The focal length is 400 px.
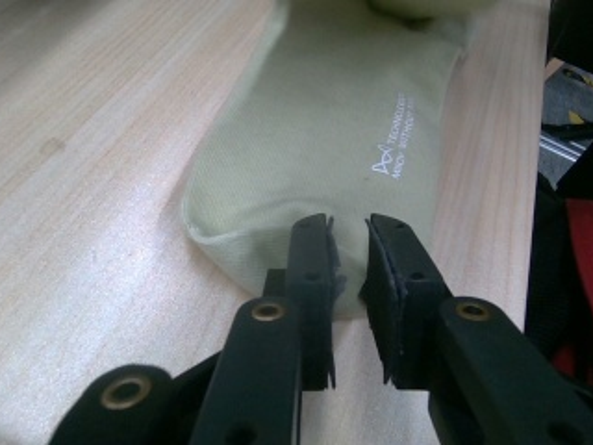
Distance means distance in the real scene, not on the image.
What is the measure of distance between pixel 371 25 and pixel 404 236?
11.6cm

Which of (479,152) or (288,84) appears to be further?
(479,152)

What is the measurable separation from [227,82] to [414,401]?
118 mm

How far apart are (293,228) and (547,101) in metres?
1.476

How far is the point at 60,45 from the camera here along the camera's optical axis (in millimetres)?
133

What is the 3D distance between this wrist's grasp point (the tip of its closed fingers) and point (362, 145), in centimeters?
3.3

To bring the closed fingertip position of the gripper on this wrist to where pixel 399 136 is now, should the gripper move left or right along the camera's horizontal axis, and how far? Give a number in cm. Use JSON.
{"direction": "right", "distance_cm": 2.0}

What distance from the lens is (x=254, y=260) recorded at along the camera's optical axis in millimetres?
95

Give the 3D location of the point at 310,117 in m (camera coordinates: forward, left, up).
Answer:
(0.126, -0.004, 0.033)

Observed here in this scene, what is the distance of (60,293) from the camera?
9.9 centimetres

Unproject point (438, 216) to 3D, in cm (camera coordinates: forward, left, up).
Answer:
(13.7, -4.9, 0.2)

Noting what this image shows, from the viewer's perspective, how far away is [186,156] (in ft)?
0.409

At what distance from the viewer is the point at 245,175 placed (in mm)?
105

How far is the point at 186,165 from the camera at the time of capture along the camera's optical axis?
0.123 m

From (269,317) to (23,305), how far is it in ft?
0.223

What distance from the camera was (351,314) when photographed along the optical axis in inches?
3.89

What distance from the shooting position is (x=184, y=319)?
103 mm

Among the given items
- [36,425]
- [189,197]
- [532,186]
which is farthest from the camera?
[532,186]

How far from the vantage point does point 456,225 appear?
5.40 inches

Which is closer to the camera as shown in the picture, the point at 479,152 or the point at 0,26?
the point at 0,26

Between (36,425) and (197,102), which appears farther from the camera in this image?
(197,102)

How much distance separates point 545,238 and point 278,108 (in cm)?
18.4

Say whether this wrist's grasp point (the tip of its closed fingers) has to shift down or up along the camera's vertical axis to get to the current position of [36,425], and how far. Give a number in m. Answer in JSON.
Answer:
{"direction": "down", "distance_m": 0.036}

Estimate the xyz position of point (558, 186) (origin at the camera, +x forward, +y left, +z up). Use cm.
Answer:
(41.2, -27.7, 3.8)

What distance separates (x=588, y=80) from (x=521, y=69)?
1506 millimetres

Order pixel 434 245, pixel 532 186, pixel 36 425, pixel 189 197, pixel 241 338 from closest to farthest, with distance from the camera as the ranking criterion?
1. pixel 241 338
2. pixel 36 425
3. pixel 189 197
4. pixel 434 245
5. pixel 532 186

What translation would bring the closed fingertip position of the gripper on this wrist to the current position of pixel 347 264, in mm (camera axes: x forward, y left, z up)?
(-16, 1, -3)
